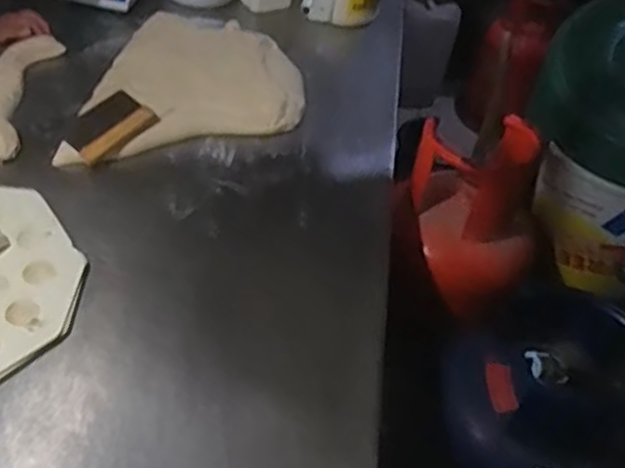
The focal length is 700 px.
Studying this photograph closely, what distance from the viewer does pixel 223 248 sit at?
41.56 inches

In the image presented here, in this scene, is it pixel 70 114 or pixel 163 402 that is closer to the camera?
pixel 163 402

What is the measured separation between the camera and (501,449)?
1015mm

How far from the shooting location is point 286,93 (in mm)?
1317

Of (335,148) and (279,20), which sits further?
(279,20)

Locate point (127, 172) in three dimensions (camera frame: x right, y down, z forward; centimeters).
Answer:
(-30.9, -10.2, 114.0)

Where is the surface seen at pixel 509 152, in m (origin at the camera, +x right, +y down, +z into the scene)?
(0.328, -0.140, 1.236)

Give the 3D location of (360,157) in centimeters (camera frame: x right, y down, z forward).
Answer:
(8.1, -13.3, 123.5)

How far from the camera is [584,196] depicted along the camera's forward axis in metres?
1.25

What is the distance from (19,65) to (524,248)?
988mm

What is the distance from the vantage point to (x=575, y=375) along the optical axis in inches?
41.01

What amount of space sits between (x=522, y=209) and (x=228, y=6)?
0.82 metres

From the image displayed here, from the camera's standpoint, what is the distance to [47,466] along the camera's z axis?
77.5 centimetres

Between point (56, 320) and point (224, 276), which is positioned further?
point (224, 276)

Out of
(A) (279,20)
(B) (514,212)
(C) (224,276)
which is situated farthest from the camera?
(A) (279,20)

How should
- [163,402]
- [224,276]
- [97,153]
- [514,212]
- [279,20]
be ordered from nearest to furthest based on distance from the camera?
[163,402] → [224,276] → [97,153] → [514,212] → [279,20]

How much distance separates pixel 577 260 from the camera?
1261 mm

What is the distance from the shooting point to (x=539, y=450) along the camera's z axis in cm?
102.3

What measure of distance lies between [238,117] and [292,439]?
2.056 ft

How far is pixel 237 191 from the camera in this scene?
1150 millimetres

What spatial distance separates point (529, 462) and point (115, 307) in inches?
23.81

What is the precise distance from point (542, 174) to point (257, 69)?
54.8 centimetres

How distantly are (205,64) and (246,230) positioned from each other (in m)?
0.39
